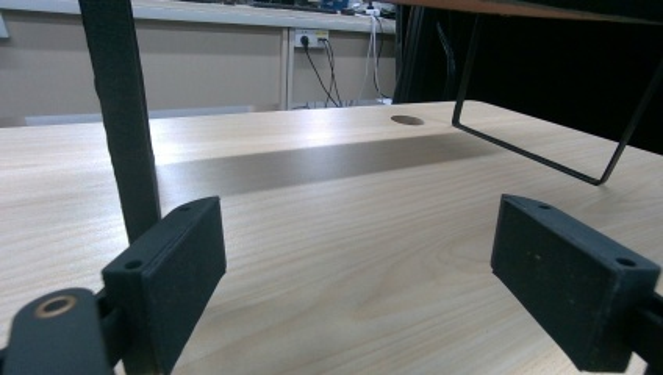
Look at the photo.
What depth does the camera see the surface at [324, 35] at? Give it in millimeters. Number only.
1426
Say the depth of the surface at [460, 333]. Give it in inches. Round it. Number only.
8
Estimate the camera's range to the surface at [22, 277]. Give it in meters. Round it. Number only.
0.21
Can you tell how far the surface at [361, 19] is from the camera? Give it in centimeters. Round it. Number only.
151
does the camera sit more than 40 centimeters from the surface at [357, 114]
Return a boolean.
True
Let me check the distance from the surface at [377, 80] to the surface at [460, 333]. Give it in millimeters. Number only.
1581
